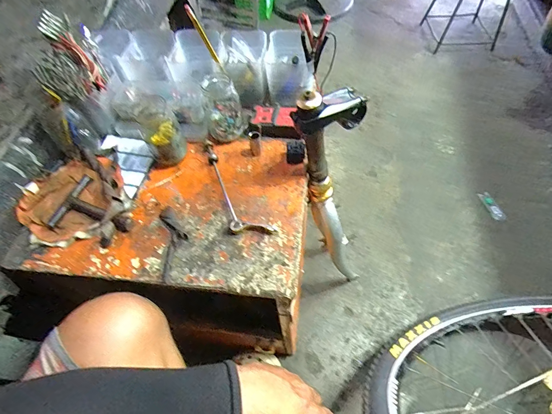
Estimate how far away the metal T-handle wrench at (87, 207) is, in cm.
50.8
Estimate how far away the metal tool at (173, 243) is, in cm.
48.1
